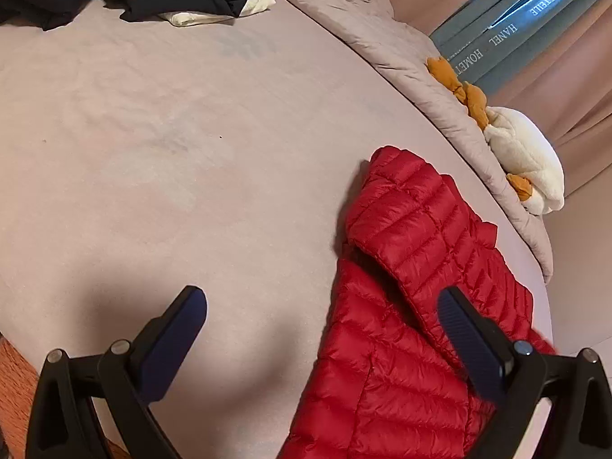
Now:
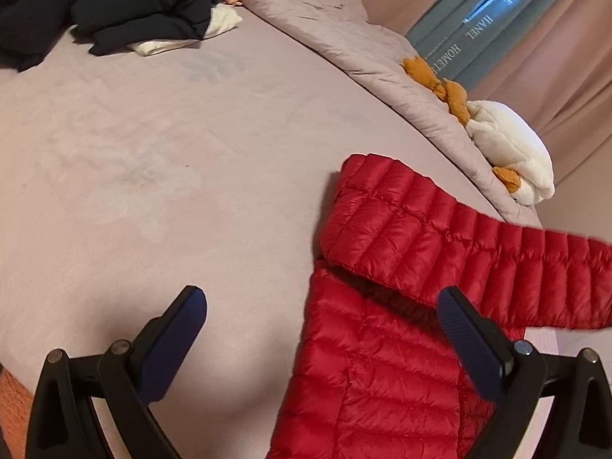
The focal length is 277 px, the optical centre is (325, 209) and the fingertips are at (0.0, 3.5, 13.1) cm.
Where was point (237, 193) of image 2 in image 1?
[268, 169]
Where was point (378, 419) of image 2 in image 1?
[396, 408]
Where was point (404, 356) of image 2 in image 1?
[422, 346]
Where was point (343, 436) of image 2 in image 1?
[362, 423]
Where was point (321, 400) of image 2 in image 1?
[343, 384]
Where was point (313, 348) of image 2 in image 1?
[340, 331]
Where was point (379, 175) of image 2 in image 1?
[410, 171]
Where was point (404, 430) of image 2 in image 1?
[418, 420]
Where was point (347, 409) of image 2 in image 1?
[367, 396]
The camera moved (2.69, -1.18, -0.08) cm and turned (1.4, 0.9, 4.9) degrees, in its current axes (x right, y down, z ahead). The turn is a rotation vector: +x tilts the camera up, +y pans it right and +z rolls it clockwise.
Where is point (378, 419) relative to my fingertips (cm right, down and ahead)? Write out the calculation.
Same point in image 1: (396, 408)
Lens distortion: too large to triangulate
Depth by eye ≈ 18.9 cm
Right of the camera ≈ 4.7 cm
Down from the camera ≈ 18.6 cm
From the fingertips = (right, down, depth) - fingertips = (4.7, 18.6, 18.9) - (0.0, 3.5, 13.1) = (4.7, 15.1, 5.8) cm
Between the fingers? no
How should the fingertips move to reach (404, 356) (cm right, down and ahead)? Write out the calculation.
Same point in image 1: (422, 346)
Lens distortion: too large to triangulate
Depth by eye ≈ 24.4 cm
Right of the camera ≈ 8.0 cm
Down from the camera ≈ 15.0 cm
From the fingertips = (right, down, depth) - fingertips = (8.0, 15.0, 24.4) - (0.0, 3.5, 13.1) = (8.0, 11.5, 11.3) cm
Between the fingers? no
